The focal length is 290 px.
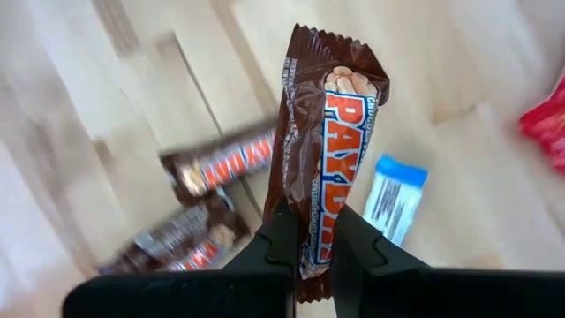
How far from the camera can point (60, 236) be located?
201mm

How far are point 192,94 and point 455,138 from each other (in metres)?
0.186

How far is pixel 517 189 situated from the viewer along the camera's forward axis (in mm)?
193

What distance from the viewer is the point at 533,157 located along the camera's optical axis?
0.193 m

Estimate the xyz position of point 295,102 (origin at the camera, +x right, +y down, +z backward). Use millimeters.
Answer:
(3, -19, -93)

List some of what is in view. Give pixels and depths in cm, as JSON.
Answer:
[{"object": "pale wooden table", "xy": [79, 105], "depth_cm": 20.4}, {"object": "dark brown wrapped candy bar", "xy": [331, 151], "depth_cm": 8.2}, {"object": "small light blue-and-white bar", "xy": [394, 199], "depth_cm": 18.1}]

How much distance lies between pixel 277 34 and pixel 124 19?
4.38 inches

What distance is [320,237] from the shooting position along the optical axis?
0.281ft

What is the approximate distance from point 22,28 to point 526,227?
0.383m

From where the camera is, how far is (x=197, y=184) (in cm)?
18.1

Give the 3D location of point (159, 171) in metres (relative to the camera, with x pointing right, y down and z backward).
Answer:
(-0.088, 0.007, -0.201)

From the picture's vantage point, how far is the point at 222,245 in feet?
0.597

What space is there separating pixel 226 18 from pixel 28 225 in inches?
8.04

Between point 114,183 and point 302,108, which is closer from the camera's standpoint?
point 302,108

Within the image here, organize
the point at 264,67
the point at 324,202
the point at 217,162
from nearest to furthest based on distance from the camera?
the point at 324,202
the point at 217,162
the point at 264,67

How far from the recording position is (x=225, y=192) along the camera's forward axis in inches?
7.51

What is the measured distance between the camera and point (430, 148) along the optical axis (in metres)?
0.196
